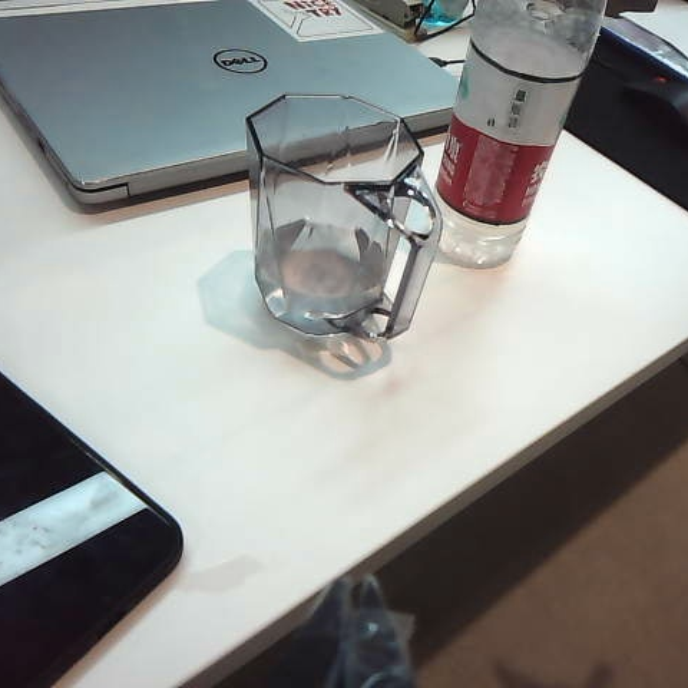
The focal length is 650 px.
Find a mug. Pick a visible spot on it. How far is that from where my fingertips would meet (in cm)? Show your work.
Where the fingertips would meet: at (354, 606), depth ≈ 9.5 cm
Mug: at (336, 214), depth ≈ 28.4 cm
Forward = object depth - fingertip depth = 28.4 - 9.5 = 18.9 cm
Right of the fingertips ≈ -2.7 cm
Down from the fingertips ≈ -9.5 cm
Total distance = sqrt(forward^2 + right^2 + down^2) = sqrt(18.9^2 + (-2.7)^2 + (-9.5)^2) = 21.3 cm
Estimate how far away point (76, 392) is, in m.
0.300
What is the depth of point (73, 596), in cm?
23.2
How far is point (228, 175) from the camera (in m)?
0.437
